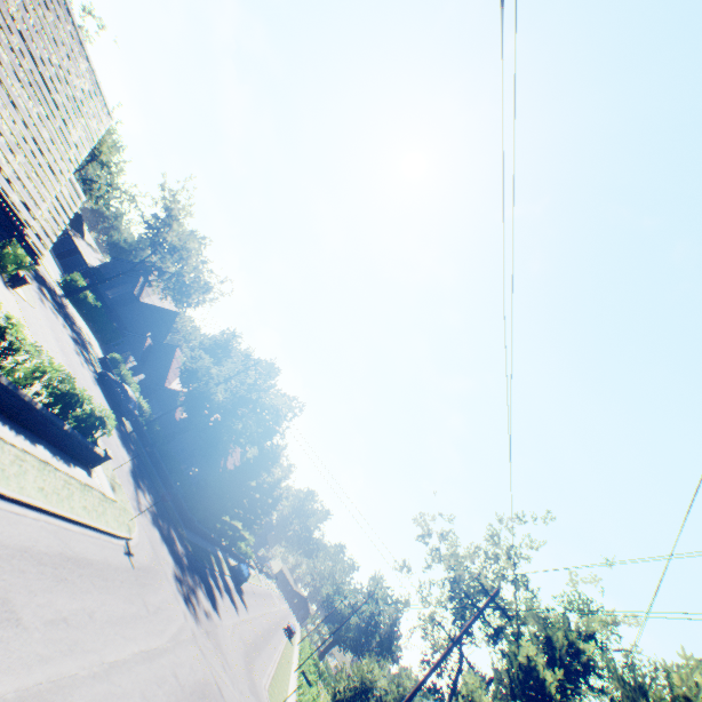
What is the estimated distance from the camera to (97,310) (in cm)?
4651

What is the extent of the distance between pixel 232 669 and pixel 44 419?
1652cm

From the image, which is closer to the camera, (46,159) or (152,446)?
(46,159)

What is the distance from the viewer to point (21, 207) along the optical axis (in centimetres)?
1052

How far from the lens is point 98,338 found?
4796 centimetres

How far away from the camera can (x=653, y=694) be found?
827 centimetres

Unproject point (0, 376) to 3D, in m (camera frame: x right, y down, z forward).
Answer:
(-10.24, 0.76, 10.57)

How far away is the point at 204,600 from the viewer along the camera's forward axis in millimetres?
21746

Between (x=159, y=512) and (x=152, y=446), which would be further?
(x=159, y=512)

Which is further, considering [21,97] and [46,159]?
[46,159]

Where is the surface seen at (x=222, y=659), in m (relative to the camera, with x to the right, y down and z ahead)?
(-6.58, 15.74, 18.55)

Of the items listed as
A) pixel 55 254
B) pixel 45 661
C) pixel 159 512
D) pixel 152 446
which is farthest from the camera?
pixel 55 254

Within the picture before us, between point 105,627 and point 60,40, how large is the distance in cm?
1779

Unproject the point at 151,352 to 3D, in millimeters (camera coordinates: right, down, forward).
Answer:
(-26870, 266, 48951)

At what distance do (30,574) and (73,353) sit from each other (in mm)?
23498

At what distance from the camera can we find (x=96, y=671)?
8.58 metres

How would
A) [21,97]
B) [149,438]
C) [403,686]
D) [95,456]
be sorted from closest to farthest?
[21,97], [95,456], [149,438], [403,686]

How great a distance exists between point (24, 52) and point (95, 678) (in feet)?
54.2

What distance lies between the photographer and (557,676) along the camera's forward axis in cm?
1198

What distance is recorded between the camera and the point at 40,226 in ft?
38.4

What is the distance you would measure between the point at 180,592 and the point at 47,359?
13.5m

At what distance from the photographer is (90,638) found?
359 inches

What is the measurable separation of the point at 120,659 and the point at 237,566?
109 ft
